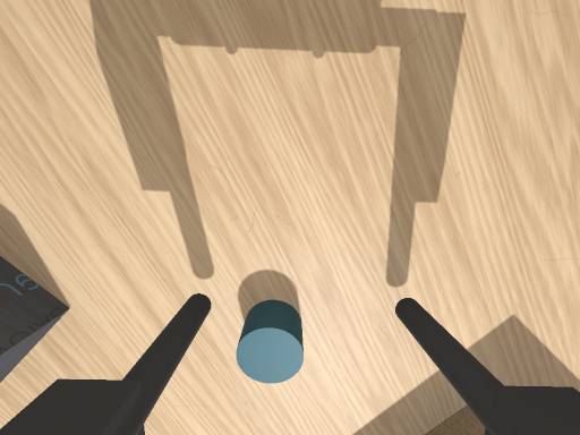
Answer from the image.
In camera coordinates, the spot at pixel (62,114) has a depth of 4.4 inches.
The spot at pixel (68,323) has a depth from the camera of 5.6 inches.
The segment joining the cylinder at (271,342) and the spot at pixel (448,189) has a length of 4.7 inches.
In the real scene, the spot at pixel (493,229) and the spot at pixel (48,181) are separated by 9.3 inches, point to point.
The camera is separated from the cylinder at (271,342) by 4.6 inches.
Relative to the camera, the spot at pixel (448,189) sits at a depth of 4.7 inches.
